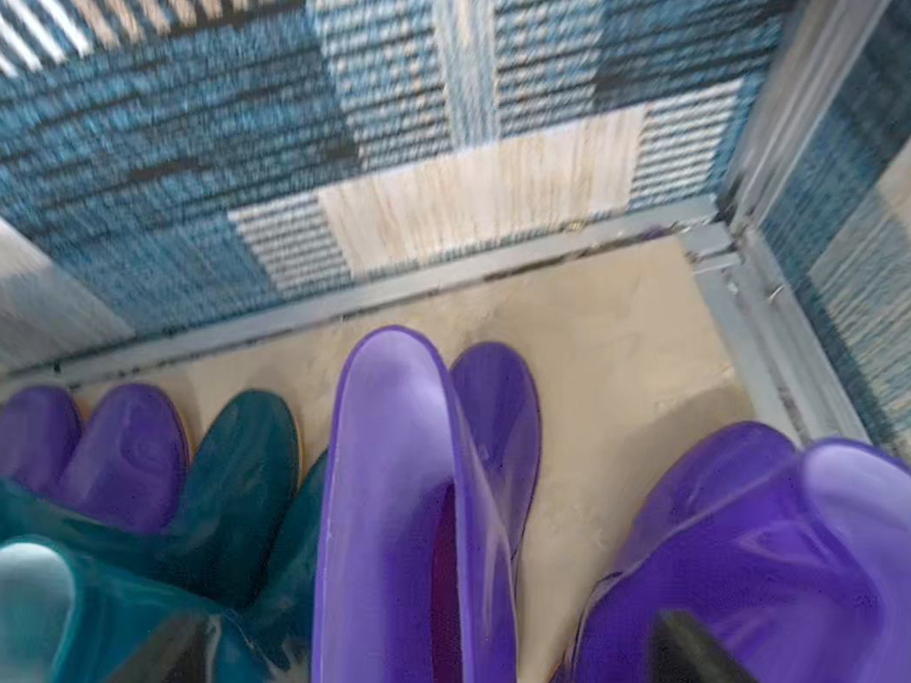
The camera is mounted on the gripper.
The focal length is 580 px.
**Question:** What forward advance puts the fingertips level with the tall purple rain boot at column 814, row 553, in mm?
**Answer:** About 59mm.

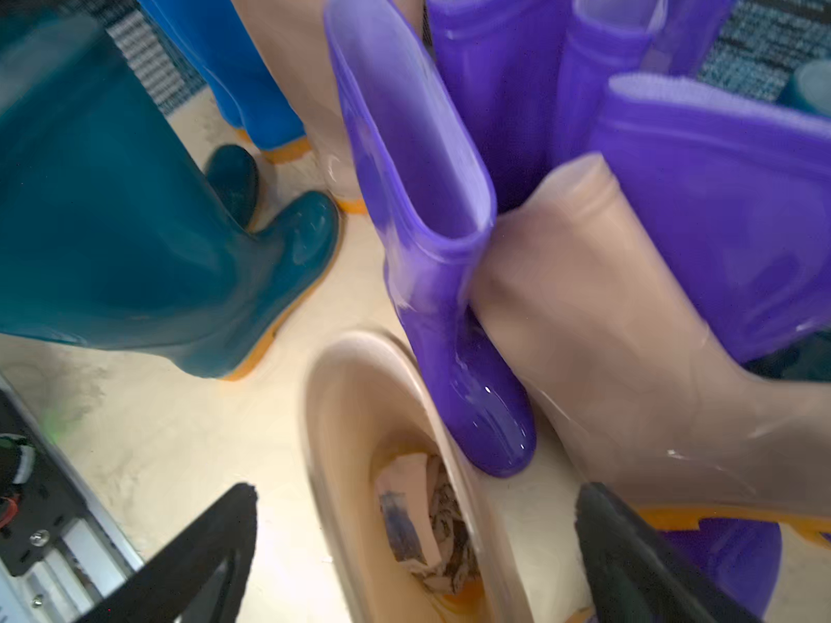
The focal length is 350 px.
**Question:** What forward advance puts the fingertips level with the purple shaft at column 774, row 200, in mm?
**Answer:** About 106mm.

